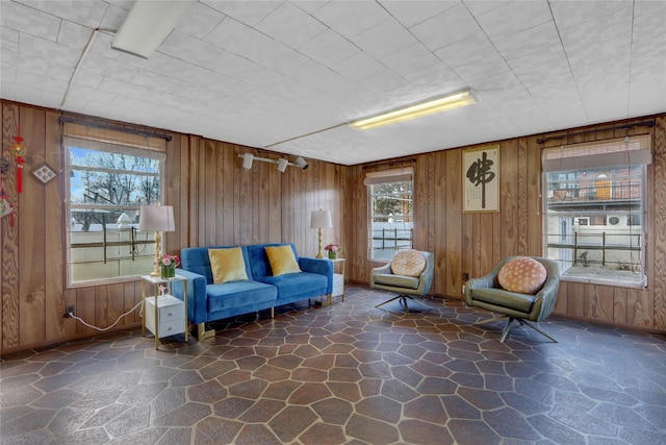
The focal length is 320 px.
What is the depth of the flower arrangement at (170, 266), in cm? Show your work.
Endpoints: (167, 254), (167, 278)
Physical size ≈ 25.8 cm
Size in the image = 278 − 254 = 24 px
Depth = focal length × physical size / size in the image = 320 × 25.8 / 24 = 344.0 cm
